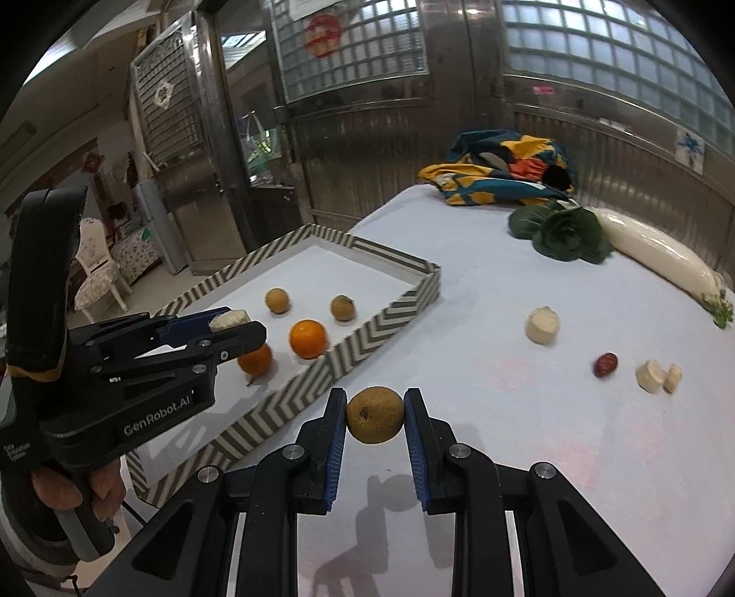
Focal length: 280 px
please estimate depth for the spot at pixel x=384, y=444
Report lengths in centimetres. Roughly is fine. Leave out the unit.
18
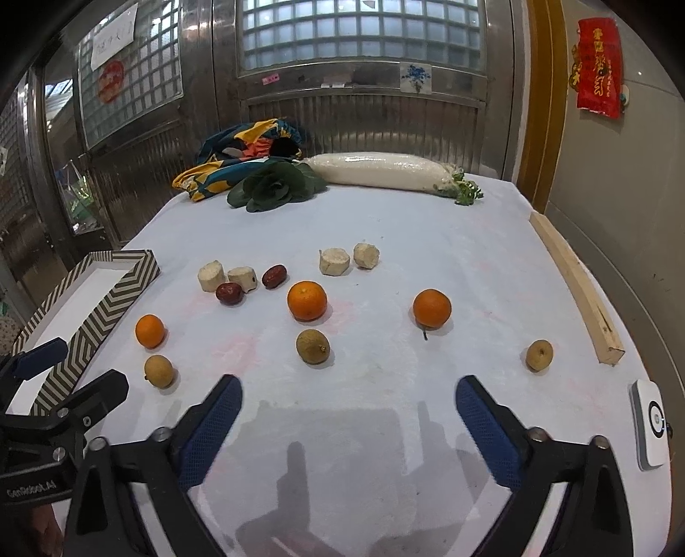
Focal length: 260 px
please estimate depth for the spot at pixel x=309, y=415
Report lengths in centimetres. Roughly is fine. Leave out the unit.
17
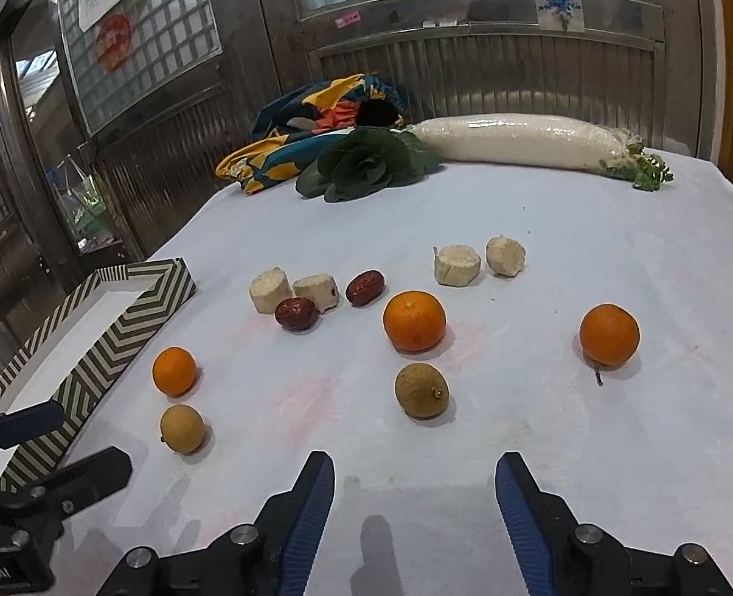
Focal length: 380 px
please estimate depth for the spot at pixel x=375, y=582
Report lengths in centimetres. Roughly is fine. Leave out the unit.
11
